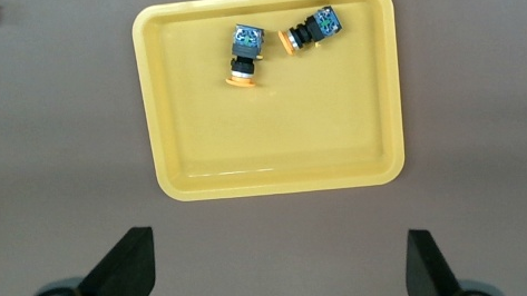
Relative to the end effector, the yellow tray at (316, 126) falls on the right.
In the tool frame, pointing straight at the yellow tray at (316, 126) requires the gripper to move down.
